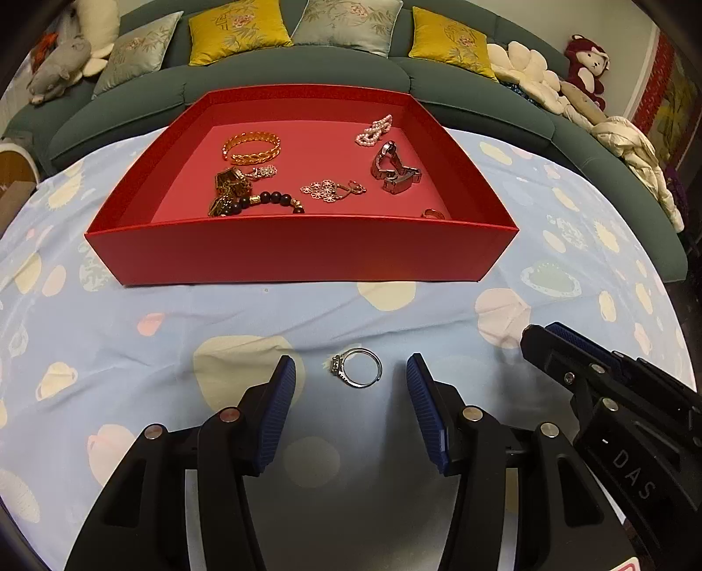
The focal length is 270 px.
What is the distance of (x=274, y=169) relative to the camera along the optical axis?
206mm

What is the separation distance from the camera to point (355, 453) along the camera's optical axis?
10.5 centimetres

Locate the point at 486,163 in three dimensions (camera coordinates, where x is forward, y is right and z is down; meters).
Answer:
(0.273, 0.162, -0.160)

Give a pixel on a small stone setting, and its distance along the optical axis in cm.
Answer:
(336, 365), 12.6 cm

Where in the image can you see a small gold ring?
(433,214)

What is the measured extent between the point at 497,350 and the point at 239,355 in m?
0.139

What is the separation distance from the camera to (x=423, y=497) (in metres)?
0.095

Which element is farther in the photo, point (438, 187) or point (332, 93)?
point (332, 93)

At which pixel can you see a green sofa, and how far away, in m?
(483, 106), 0.692 m

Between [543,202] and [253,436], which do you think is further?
[543,202]

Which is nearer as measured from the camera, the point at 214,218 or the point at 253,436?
the point at 253,436

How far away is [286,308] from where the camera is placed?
0.454ft

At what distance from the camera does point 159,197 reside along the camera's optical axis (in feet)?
0.551

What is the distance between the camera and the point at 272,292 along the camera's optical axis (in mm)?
143

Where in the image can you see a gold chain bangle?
(251, 149)

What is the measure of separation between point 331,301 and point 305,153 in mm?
162

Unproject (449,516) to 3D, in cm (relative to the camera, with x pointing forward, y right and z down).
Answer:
(9.0, 4.5, 10.3)

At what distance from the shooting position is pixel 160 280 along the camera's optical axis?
0.130 metres

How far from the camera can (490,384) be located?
0.423 feet

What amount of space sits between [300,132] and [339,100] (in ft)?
0.207

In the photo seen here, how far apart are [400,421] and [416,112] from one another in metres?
0.285

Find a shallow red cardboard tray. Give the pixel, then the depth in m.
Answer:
(298, 252), 0.127 m
